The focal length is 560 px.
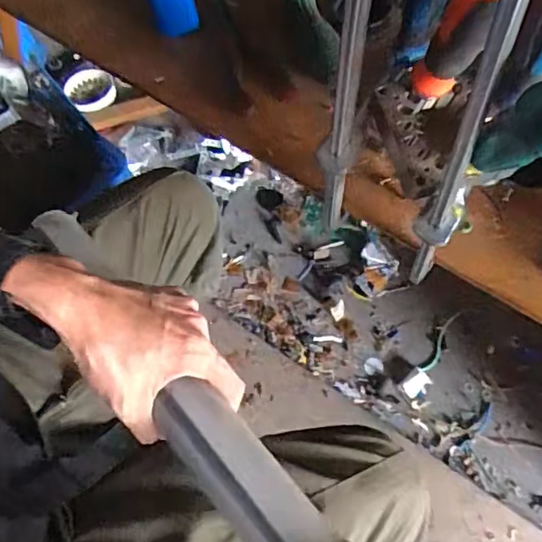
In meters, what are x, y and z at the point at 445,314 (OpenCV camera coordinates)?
(0.356, 0.086, 1.137)

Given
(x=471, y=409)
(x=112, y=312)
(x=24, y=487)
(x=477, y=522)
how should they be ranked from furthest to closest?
(x=471, y=409) > (x=477, y=522) > (x=24, y=487) > (x=112, y=312)

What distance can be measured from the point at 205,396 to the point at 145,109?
1.116 meters

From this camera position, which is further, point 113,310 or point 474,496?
point 474,496

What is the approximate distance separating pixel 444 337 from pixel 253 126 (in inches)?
31.56

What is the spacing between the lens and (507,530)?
958 millimetres

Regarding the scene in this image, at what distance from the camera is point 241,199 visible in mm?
1282

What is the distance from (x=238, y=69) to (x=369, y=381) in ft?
2.466

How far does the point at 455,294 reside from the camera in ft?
3.744

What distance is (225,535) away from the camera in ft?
1.615

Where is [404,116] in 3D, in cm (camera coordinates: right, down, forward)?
(8.2, -9.5, 33.4)

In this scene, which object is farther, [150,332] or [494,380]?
[494,380]

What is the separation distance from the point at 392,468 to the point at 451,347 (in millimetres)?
584

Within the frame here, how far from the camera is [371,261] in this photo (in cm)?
117.3

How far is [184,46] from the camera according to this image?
50.7 centimetres

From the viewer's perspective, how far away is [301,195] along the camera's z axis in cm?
126.9

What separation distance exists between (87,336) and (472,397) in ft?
2.895

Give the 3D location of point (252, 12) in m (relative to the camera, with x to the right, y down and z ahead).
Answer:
(-0.017, -0.241, 0.505)

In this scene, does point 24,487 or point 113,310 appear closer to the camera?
point 113,310

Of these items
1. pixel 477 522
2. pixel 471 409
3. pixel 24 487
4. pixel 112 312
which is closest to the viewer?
pixel 112 312

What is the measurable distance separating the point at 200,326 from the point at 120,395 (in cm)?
7.1

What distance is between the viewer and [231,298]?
1188 millimetres

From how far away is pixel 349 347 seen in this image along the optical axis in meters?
1.124
